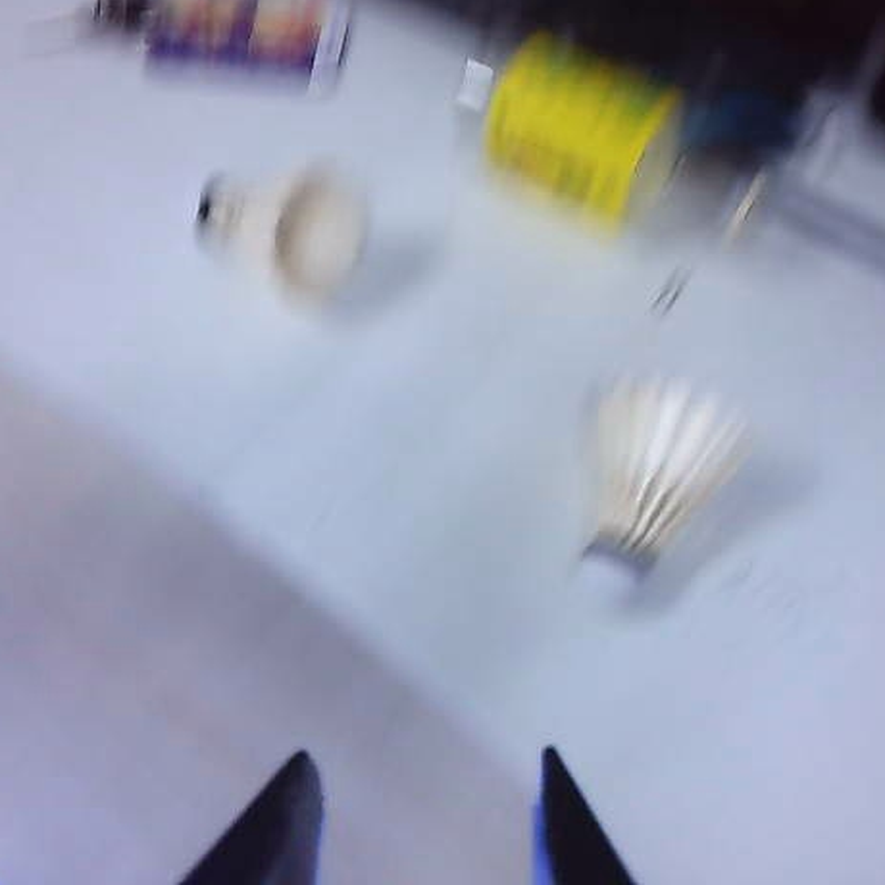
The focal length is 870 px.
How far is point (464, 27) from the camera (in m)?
0.53
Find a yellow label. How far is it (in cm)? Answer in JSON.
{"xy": [576, 120], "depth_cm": 42.9}
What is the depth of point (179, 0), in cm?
54.0
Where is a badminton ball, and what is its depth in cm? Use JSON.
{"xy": [295, 229], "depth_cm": 41.6}
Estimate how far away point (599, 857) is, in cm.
8.0
